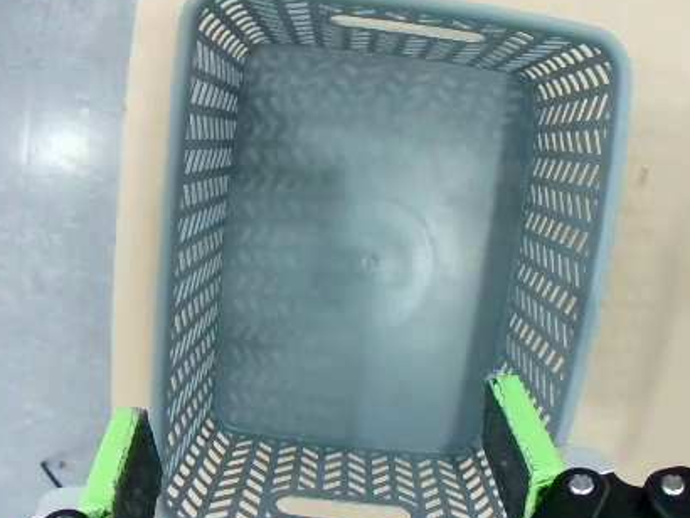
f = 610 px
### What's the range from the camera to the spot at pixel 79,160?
126.3 centimeters

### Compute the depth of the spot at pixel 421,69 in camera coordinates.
38.7 centimeters

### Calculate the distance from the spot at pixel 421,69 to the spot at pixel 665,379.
30.8 centimeters

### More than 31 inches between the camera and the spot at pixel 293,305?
No

